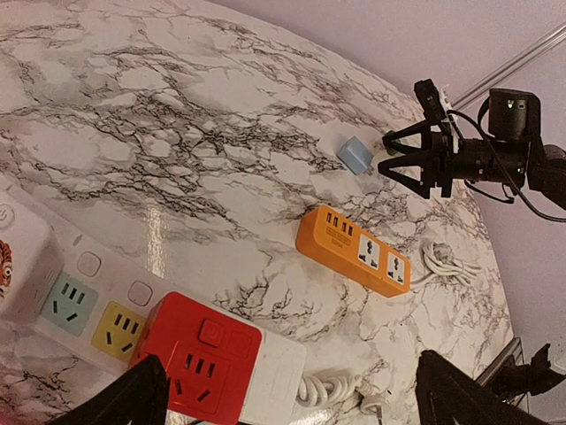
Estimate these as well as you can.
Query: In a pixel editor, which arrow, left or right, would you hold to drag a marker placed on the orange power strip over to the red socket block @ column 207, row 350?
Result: left
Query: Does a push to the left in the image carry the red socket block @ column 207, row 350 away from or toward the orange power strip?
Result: away from
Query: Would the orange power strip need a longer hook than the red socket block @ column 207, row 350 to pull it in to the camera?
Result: yes
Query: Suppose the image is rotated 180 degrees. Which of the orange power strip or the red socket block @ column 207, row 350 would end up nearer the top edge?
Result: the red socket block
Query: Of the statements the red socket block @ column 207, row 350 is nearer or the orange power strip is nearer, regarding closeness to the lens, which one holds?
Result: the red socket block is nearer
